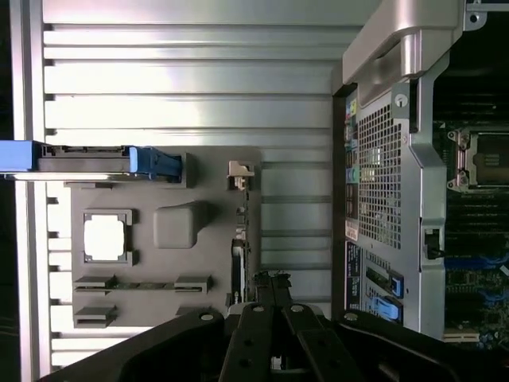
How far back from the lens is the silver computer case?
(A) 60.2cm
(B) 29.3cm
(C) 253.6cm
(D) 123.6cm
B
